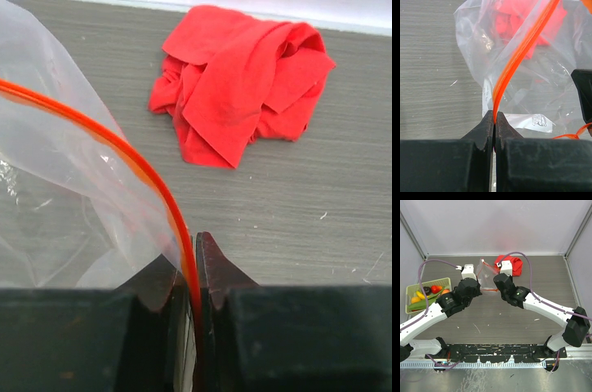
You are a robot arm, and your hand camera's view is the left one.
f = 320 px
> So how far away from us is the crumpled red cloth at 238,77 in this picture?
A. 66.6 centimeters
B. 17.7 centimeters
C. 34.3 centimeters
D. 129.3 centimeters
C.
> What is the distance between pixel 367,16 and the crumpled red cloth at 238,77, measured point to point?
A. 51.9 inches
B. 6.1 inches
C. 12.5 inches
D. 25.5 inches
C.
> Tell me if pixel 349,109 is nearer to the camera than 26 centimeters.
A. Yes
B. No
B.
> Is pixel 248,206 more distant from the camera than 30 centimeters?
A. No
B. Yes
B.
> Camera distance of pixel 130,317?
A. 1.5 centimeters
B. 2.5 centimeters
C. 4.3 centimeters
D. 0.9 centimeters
C.
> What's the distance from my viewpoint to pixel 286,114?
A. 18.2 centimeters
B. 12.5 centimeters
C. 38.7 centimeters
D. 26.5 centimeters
C.
